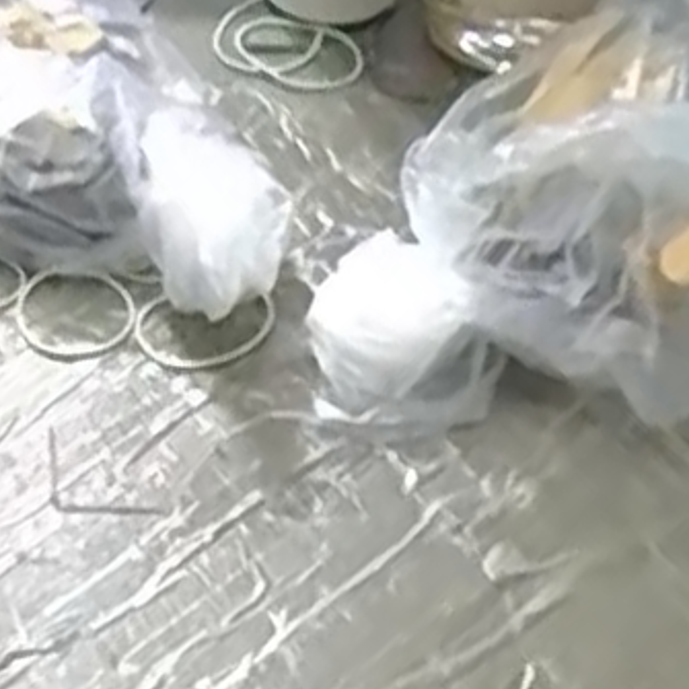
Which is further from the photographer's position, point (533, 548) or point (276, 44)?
point (276, 44)

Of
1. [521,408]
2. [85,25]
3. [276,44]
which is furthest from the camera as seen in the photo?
[276,44]

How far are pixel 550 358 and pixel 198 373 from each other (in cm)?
12.3

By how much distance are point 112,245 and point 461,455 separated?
0.151 metres

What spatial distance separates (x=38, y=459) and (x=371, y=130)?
20.9cm

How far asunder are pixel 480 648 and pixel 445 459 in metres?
0.069

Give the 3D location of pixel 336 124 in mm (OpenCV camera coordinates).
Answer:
(-3, -93, 588)

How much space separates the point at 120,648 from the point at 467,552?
0.115 m

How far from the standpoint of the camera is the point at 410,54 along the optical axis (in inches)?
24.42

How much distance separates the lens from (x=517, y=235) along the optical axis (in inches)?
19.01

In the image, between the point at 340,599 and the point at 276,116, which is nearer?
the point at 340,599

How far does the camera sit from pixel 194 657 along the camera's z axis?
1.413 feet

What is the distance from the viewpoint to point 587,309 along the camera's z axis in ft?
1.559

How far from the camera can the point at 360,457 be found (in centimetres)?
48.0

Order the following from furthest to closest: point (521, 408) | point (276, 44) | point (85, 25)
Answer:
point (276, 44), point (85, 25), point (521, 408)

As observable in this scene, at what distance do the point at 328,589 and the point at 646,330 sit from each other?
0.443ft

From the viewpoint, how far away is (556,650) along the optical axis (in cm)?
44.0

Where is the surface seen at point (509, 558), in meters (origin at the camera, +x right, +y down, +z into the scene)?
(0.053, 0.069, 0.460)

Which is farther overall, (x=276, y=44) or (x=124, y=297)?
(x=276, y=44)

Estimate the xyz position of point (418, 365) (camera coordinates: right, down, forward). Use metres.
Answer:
(0.025, 0.007, 0.482)

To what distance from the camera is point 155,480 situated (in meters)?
0.469

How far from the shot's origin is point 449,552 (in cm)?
46.0

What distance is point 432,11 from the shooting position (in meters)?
0.627
